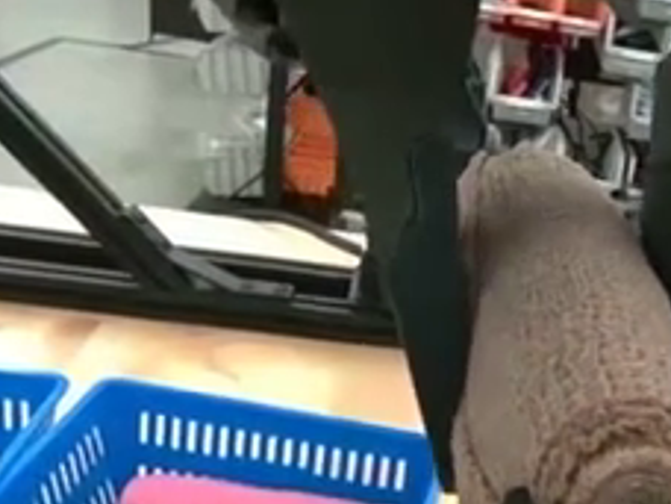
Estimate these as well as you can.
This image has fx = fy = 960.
The spot at pixel (510, 310) or the spot at pixel (242, 101), farther from camera?
(A) the spot at pixel (242, 101)
(B) the spot at pixel (510, 310)
(A)
How far from the camera would you say the spot at pixel (516, 207) is?
(A) 11.5 in
(B) 24.4 in
(C) 5.4 in
(C)
If I drew a straight line from the spot at pixel (80, 322) to the spot at pixel (242, 101), how long would it be?
(A) 337.0 in
(B) 612.7 in
(C) 185.3 in
(D) 101.9 in
(D)
What's the distance between the spot at pixel (460, 461) and the spot at pixel (510, 310), in inches?
0.8 in
